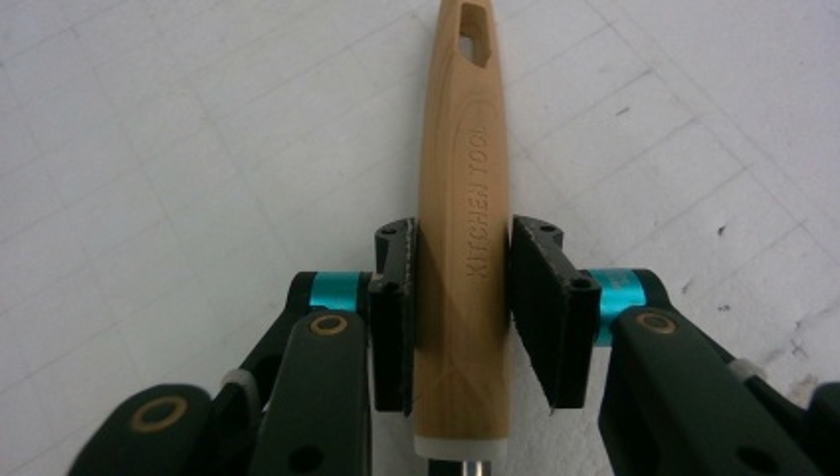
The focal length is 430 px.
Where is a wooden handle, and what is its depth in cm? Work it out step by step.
Position in the image: (462, 352)
Endpoints: (419, 230), (506, 230)
Apparent span = 506 - 419 = 87 px
Actual span ≈ 1.8 cm
Distance = focal length * actual span / apparent span = 430 * 1.8 / 87 = 8.9 cm
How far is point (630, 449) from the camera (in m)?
0.062
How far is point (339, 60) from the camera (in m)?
0.132
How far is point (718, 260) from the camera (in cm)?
11.1
